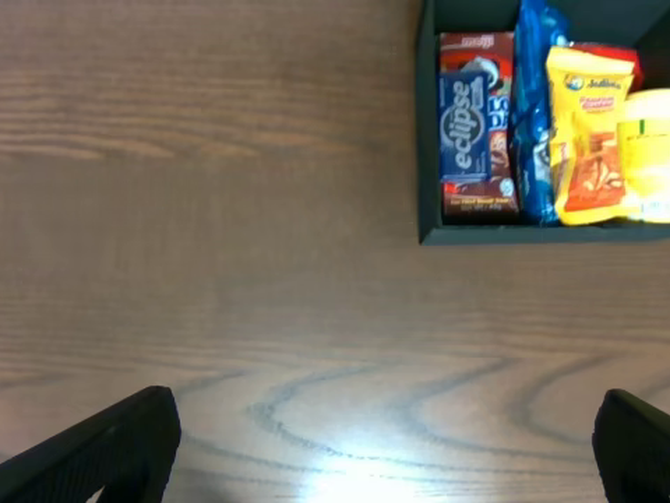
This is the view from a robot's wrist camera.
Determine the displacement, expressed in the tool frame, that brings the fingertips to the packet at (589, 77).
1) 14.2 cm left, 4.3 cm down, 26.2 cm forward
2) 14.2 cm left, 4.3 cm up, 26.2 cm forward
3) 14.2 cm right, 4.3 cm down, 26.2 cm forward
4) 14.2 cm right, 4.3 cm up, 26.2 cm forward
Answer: 4) 14.2 cm right, 4.3 cm up, 26.2 cm forward
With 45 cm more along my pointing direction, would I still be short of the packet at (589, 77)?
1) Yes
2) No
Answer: 2) No
